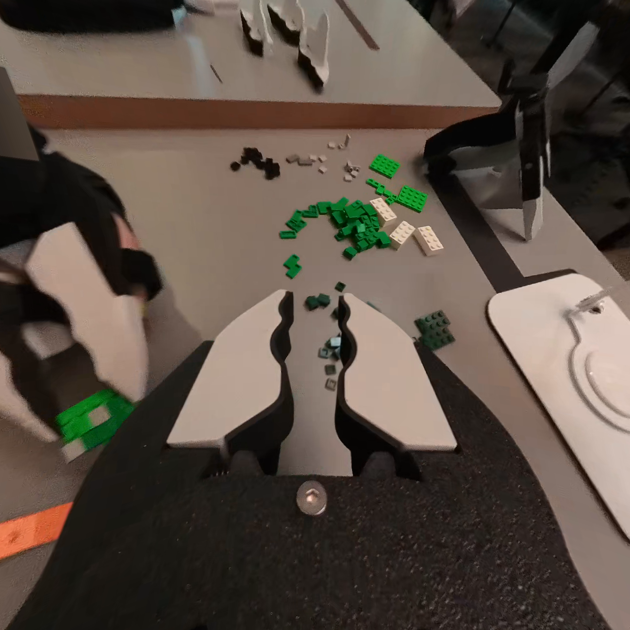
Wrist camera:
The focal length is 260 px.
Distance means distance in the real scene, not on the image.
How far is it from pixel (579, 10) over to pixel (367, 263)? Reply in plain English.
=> Estimated: 1869 millimeters.
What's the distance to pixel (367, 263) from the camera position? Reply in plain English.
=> 271 millimeters.
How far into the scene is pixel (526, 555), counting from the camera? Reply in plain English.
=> Somewhere near 46 millimeters.
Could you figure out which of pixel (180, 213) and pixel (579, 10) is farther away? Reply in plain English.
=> I'd go with pixel (579, 10).
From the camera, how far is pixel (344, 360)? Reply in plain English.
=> I'd say 110 millimeters.
